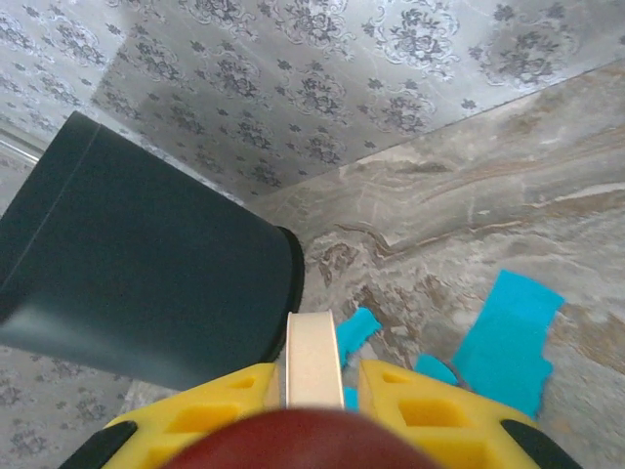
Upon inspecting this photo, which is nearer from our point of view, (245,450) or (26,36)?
(245,450)

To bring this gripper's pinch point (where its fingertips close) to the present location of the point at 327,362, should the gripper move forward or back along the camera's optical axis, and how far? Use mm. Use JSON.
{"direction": "forward", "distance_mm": 63}

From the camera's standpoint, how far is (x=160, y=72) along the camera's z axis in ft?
1.343

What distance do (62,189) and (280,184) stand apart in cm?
30.7

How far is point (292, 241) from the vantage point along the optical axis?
0.460 metres

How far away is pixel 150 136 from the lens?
525 millimetres

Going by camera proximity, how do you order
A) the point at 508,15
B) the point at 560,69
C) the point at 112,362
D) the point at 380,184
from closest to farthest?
the point at 508,15, the point at 560,69, the point at 112,362, the point at 380,184

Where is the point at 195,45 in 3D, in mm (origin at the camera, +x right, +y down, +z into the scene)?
(-114, -183, 365)

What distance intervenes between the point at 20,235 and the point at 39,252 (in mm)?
16

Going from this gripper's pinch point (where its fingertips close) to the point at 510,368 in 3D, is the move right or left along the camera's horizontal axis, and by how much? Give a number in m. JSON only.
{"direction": "right", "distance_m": 0.120}

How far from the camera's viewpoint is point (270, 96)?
401 mm

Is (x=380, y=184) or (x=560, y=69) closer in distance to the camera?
(x=560, y=69)

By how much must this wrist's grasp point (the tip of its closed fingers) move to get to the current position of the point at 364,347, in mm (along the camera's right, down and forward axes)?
(42, 60, 229)

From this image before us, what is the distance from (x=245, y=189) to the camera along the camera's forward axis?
0.593 meters

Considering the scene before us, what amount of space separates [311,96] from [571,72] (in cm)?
22.4

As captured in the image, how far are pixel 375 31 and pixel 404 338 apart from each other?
0.809 feet

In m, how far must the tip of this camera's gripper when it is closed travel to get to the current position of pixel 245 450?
0.038

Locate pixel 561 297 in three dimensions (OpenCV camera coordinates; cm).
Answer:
(15.1, 3.8, 23.1)

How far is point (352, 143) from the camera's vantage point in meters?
0.434

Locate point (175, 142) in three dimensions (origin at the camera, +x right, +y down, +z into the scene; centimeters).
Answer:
(-19.0, -12.7, 52.2)

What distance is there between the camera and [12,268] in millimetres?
270

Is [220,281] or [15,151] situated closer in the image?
[220,281]

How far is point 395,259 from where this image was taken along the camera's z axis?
1.128 feet

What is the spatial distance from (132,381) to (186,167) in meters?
0.377

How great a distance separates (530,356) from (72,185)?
13.39 inches

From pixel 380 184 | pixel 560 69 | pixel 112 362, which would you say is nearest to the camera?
pixel 560 69

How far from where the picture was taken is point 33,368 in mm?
591
